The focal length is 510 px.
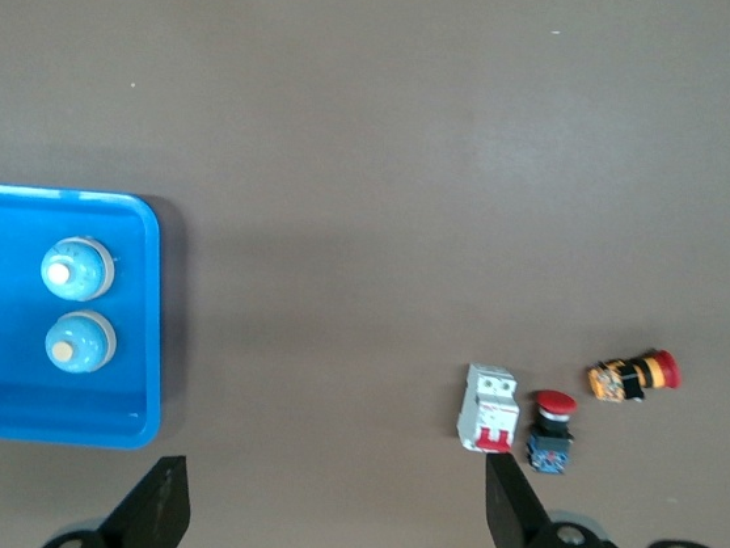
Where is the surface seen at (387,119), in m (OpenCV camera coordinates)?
(0.022, -0.148, 0.487)

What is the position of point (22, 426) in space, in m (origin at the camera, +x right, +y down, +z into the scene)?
(-0.358, 0.160, 0.528)

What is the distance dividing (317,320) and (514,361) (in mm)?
206

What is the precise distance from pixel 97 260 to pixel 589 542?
1.669ft

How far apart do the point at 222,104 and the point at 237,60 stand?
0.142 feet

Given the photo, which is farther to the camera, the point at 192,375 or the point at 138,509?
the point at 192,375

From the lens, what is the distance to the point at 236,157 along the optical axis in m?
0.500

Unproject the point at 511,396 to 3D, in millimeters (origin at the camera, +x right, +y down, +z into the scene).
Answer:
(152, 127, 523)

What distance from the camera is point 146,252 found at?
1.604 ft

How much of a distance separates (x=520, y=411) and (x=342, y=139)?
33.1 centimetres

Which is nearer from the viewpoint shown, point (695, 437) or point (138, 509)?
point (138, 509)

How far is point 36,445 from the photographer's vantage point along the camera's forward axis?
0.564m

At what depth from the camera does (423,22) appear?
472 mm

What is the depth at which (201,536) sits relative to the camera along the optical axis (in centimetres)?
57.1

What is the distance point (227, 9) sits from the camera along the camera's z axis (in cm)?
47.9

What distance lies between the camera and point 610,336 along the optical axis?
508 millimetres

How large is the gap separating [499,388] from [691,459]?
23.7 centimetres

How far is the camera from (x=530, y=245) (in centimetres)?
49.8

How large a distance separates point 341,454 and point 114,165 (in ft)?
1.243

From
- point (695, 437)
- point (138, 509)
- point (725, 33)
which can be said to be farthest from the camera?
point (695, 437)

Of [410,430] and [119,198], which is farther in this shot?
[410,430]

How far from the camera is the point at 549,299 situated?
19.87 inches

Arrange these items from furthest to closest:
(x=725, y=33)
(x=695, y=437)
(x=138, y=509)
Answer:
(x=695, y=437)
(x=725, y=33)
(x=138, y=509)
